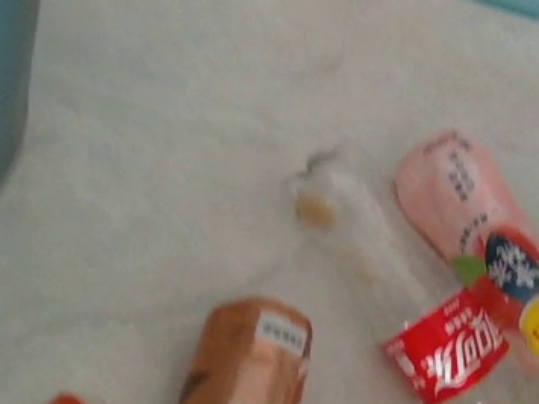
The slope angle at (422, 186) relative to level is 83 degrees.
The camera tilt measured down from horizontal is 53 degrees.
